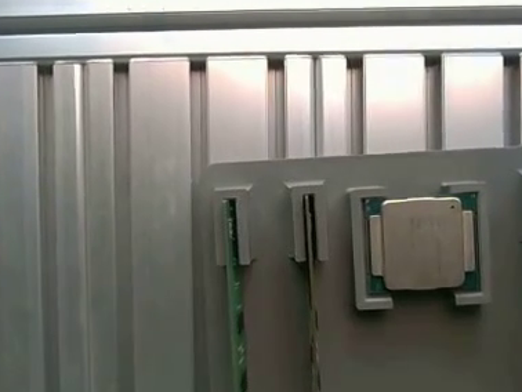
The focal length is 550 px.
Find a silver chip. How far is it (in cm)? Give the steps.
Pixel: (424, 242)
Opposite edges: (422, 199), (424, 289)
Span in the image = √((424 - 422)² + (289 - 199)²) = 90 px
Real span ≈ 4.2 cm
Depth = focal length × real span / span in the image = 550 × 4.2 / 90 = 25.7 cm
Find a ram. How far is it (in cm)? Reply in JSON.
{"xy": [311, 331], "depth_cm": 26.7}
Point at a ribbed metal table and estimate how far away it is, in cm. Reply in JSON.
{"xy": [18, 305], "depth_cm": 28.3}
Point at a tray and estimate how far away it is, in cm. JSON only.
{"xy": [419, 385], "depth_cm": 27.2}
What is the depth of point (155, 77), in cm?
28.0
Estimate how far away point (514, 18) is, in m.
0.278
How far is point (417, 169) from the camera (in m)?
0.271
